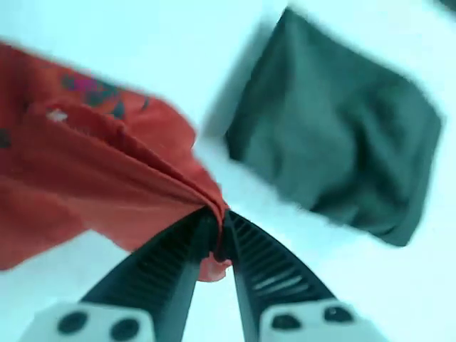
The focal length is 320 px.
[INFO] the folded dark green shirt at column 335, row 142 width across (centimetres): 18
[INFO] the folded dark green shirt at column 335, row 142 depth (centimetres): 25
